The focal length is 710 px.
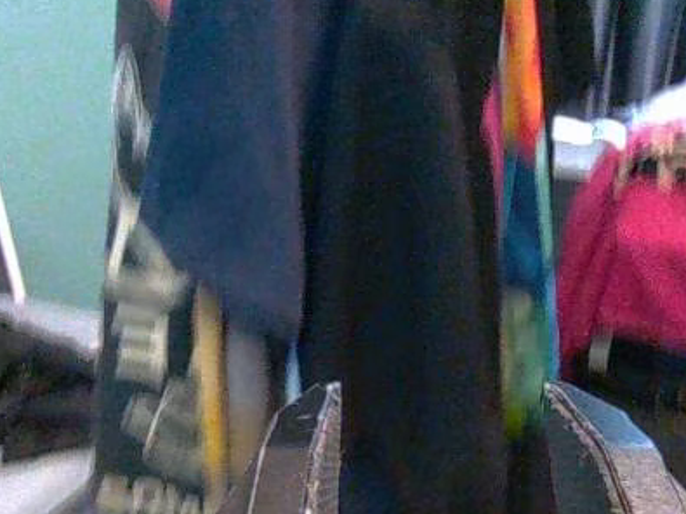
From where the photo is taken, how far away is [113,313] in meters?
0.351

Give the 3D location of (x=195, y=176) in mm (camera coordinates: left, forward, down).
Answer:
(57, 278, -30)

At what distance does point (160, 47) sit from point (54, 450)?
2.459 ft

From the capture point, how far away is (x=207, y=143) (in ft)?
0.900

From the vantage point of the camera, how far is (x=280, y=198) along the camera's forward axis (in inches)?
10.51

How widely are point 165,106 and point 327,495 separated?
0.730 ft

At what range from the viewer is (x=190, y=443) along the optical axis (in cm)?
34.5

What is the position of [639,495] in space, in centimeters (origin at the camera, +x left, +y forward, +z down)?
(-3.4, 7.8, 2.7)

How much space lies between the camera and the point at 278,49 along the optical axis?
0.857ft

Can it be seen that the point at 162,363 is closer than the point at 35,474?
Yes

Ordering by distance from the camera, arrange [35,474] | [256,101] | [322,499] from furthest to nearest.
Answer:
[35,474] > [256,101] > [322,499]

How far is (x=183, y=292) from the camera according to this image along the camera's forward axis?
32.7 cm

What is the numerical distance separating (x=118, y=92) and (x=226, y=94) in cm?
8.2

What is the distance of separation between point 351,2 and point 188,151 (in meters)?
0.085

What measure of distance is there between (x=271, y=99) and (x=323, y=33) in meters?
0.038

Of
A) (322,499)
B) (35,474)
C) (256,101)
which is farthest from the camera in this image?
(35,474)

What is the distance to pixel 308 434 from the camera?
0.090 m

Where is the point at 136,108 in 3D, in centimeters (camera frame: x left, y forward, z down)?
(9.0, 31.9, -6.4)

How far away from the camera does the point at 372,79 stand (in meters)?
0.287

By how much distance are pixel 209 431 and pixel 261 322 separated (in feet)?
0.209

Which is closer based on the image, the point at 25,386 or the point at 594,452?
the point at 594,452

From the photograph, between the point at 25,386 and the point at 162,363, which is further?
the point at 25,386

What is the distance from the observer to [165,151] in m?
0.283
